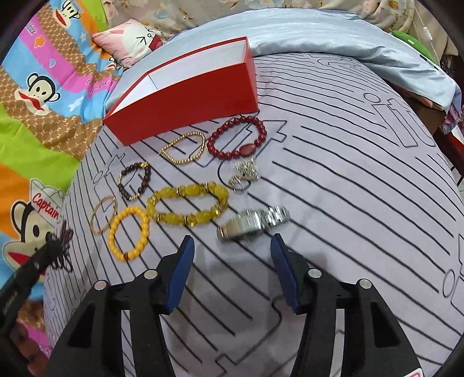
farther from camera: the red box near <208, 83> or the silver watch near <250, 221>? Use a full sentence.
Between the red box near <208, 83> and the silver watch near <250, 221>, the object deeper in the scene is the red box.
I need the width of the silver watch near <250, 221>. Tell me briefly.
The silver watch near <250, 221> is roughly 1.8 cm across.
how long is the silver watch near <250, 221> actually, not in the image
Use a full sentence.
The object referred to as the silver watch near <250, 221> is roughly 5.3 cm long.
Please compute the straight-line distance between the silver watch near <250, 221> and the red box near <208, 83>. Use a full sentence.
The real-world distance between the silver watch near <250, 221> and the red box near <208, 83> is approximately 15.4 cm.
